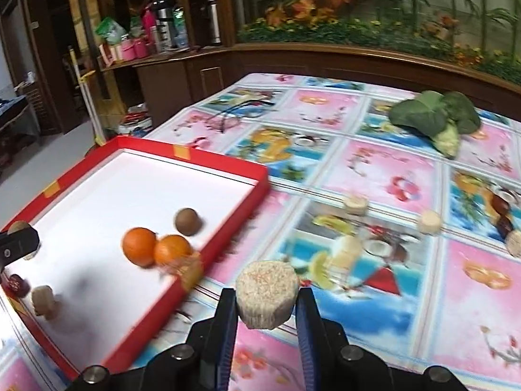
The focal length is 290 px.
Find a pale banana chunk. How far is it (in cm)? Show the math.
Position in the image: (267, 290)
Edges: (267, 260), (267, 329)
Apparent size = 329 - 260 = 69 px
Actual size ≈ 2.8 cm
Depth = focal length · actual size / apparent size = 290 · 2.8 / 69 = 11.8 cm
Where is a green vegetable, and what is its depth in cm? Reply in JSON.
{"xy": [434, 113], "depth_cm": 33.2}
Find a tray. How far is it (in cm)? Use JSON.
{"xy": [219, 167], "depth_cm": 32.5}
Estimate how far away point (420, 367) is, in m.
0.158
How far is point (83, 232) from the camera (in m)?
0.277
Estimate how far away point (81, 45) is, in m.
1.616
